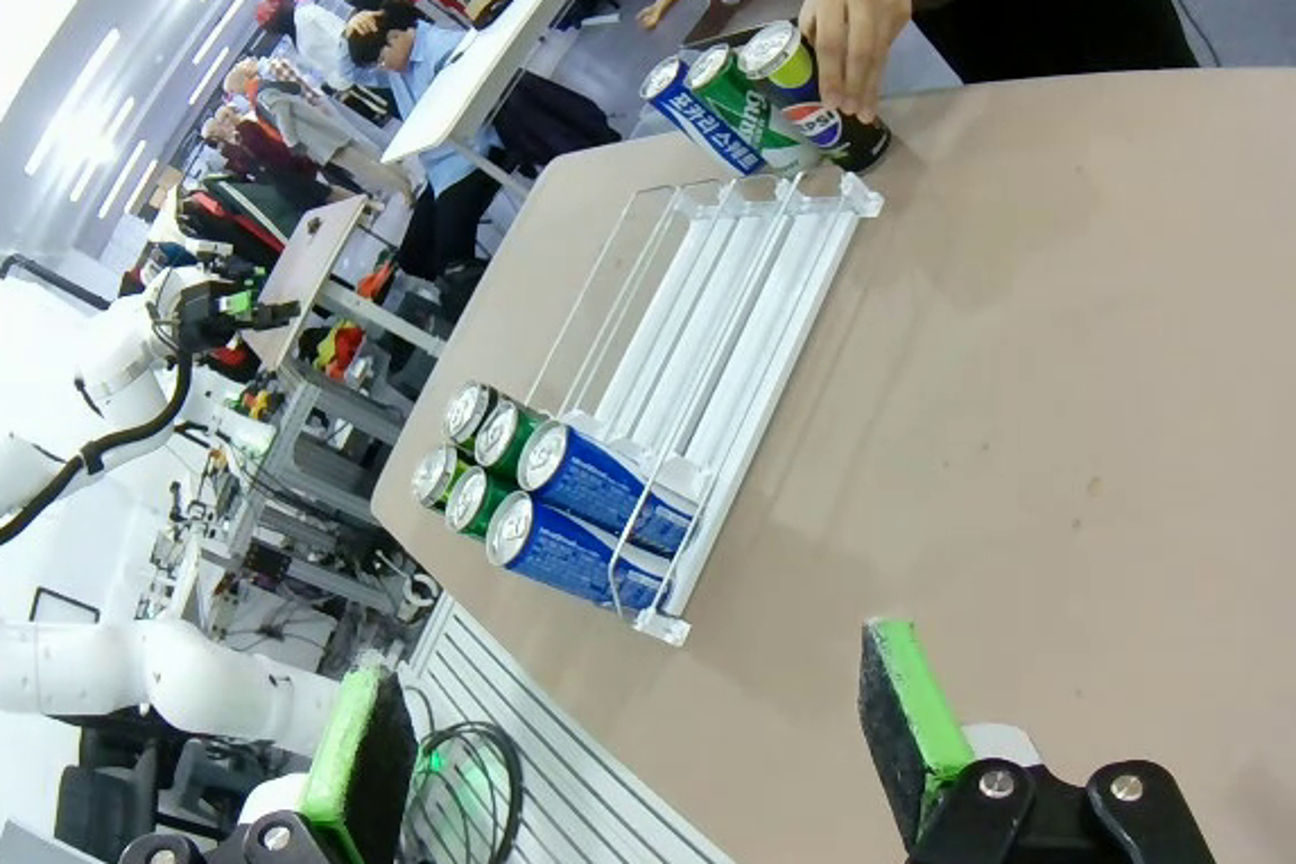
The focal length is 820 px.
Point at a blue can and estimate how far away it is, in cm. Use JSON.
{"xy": [573, 476], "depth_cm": 53.0}
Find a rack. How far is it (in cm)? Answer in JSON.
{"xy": [684, 367], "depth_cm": 70.5}
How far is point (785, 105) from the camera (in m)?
0.603
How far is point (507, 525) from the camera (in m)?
0.534
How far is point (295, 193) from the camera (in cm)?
403.6
